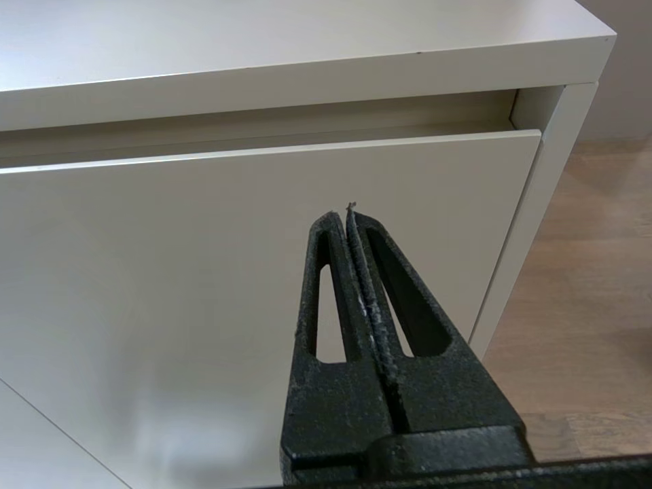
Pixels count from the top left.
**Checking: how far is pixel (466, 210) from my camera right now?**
The depth is 26.3 centimeters.

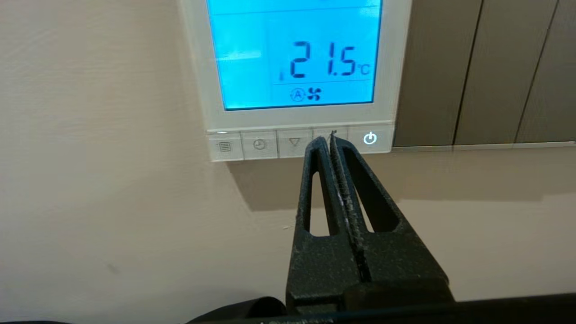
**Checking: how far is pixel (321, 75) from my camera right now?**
The depth is 11.5 centimeters.

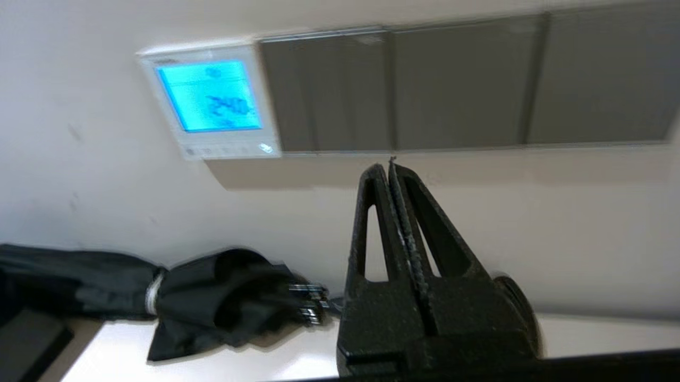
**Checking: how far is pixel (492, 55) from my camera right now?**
The depth is 19.4 centimeters.

